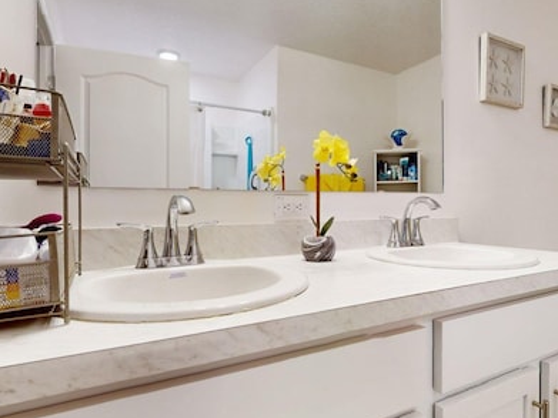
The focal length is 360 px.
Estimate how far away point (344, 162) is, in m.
1.116
